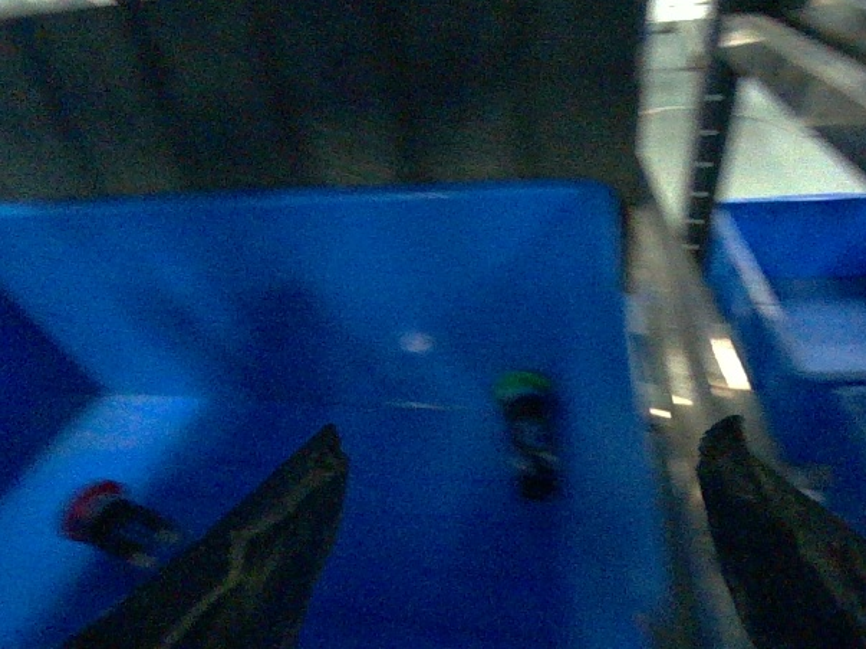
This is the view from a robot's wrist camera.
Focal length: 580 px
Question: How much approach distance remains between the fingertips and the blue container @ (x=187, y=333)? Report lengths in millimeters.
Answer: 276 mm

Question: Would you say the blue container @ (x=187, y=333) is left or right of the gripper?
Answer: left

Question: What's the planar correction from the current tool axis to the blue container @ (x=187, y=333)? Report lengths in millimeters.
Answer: 215 mm to the left; 152 mm down

